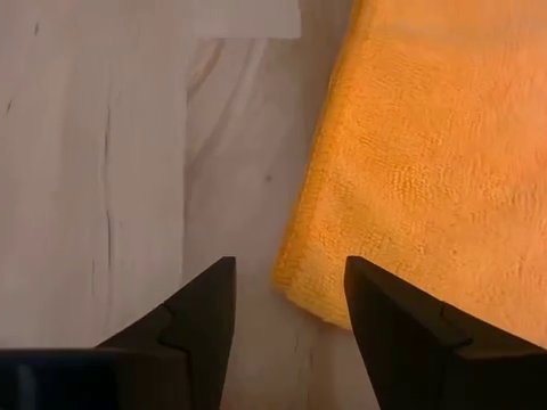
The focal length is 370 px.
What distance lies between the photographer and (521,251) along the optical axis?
137 millimetres

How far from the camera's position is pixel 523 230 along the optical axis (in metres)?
0.14

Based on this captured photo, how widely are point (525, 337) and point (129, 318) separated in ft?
0.45

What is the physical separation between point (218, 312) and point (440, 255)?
92 millimetres

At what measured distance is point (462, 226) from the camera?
13.7 cm

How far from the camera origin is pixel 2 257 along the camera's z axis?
0.12m

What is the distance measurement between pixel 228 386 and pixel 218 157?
8.0cm

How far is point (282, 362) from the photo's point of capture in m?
0.12

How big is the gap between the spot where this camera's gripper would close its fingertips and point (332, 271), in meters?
0.02

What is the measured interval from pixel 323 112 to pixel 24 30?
125 millimetres

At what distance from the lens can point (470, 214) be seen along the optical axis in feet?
0.46

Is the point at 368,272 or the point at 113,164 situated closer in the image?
the point at 368,272

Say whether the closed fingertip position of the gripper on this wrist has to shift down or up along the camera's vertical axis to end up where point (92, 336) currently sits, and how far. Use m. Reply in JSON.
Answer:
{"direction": "down", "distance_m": 0.025}

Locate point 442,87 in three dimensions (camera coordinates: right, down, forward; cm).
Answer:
(6.8, -4.7, 15.0)

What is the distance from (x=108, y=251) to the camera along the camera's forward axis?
12.8cm

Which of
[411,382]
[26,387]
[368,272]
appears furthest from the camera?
[368,272]

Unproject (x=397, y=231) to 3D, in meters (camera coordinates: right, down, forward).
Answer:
(0.045, 0.010, 0.135)

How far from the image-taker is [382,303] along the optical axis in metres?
0.08

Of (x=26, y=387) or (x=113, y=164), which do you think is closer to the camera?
(x=26, y=387)

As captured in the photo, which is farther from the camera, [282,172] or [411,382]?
[282,172]

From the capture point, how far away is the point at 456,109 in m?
0.15

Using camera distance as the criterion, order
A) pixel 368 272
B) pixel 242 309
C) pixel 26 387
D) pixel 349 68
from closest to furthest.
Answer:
pixel 26 387
pixel 368 272
pixel 242 309
pixel 349 68

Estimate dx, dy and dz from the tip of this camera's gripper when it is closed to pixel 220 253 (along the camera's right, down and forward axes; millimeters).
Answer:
(-26, -2, 21)

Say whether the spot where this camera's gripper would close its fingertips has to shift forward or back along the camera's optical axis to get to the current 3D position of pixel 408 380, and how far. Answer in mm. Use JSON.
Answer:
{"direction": "back", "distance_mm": 37}

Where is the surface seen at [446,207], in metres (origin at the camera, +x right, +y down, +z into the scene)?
(0.064, 0.001, 0.138)

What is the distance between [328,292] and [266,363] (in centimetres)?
3.2

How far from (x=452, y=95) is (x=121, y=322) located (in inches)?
5.96
